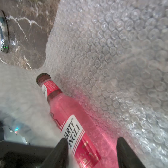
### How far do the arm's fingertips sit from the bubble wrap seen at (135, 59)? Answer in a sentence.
The gap is 3.8 inches.

